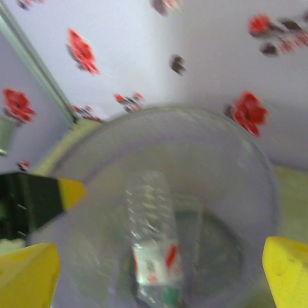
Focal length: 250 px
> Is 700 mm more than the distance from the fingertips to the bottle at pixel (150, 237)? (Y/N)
Y
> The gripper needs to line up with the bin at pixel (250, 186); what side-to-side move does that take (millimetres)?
right 107 mm
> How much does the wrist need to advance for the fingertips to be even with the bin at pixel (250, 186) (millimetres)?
176 mm
